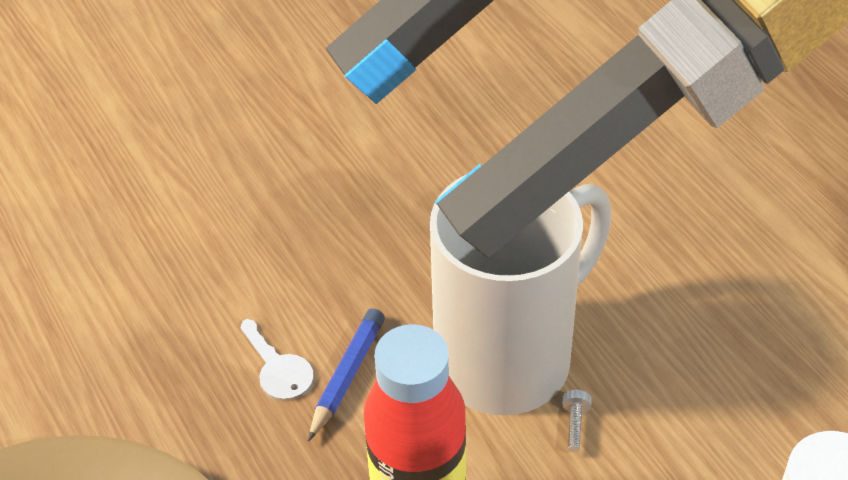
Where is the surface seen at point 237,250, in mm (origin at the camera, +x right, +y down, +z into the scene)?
(-105, 6, 784)

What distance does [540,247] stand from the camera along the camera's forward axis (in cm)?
70.4

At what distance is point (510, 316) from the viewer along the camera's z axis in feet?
2.120

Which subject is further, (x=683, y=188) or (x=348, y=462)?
(x=683, y=188)

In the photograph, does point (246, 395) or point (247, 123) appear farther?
point (247, 123)

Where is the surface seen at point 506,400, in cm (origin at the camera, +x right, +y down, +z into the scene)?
(4.1, 8.0, 69.8)

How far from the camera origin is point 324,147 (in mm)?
835

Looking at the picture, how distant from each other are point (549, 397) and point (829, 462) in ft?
0.976

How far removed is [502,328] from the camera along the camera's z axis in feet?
2.143

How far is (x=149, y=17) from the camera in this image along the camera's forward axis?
91.7 centimetres

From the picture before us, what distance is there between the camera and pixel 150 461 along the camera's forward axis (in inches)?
26.56

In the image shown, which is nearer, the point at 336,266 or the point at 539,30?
the point at 336,266

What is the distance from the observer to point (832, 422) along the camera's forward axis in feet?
2.299

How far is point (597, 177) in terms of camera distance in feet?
2.671

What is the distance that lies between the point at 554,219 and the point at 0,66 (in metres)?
0.406

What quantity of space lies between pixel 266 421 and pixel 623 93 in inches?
16.13

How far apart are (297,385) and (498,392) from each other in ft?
0.347

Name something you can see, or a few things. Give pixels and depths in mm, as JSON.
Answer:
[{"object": "key", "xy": [279, 368], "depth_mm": 727}, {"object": "bolt", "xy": [576, 408], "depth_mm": 698}]
